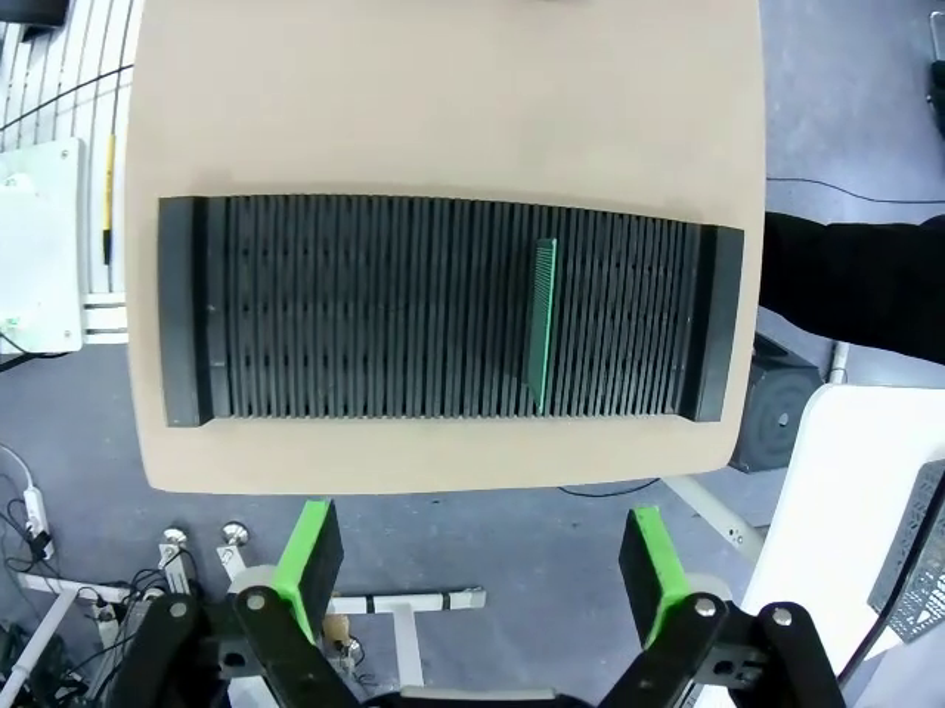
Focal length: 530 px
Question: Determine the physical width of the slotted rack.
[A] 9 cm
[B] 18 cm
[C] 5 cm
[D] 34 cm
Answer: [B]

